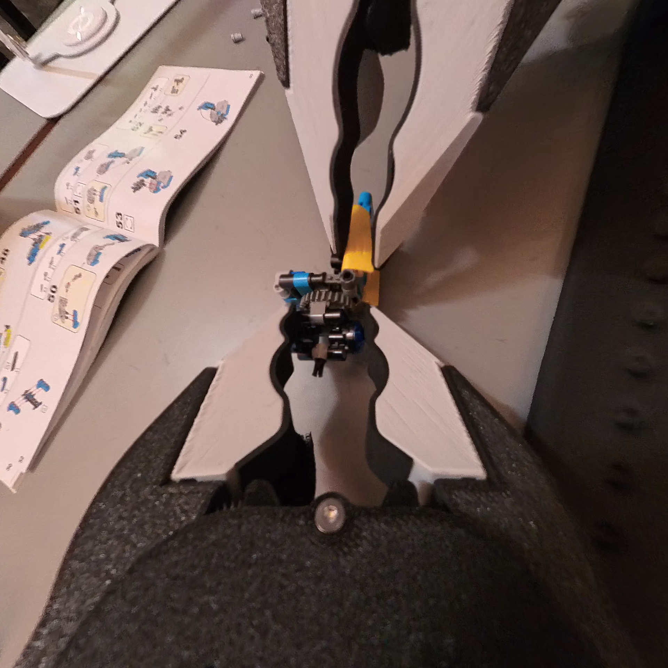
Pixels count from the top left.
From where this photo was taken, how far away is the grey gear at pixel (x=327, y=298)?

13.2 centimetres

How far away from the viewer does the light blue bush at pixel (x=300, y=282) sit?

13.3 centimetres

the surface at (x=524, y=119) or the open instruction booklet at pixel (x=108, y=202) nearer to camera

The surface at (x=524, y=119)

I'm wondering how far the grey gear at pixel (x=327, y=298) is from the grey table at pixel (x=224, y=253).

11.2 centimetres

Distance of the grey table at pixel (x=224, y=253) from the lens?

20.3 centimetres

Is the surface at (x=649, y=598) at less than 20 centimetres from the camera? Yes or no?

Yes

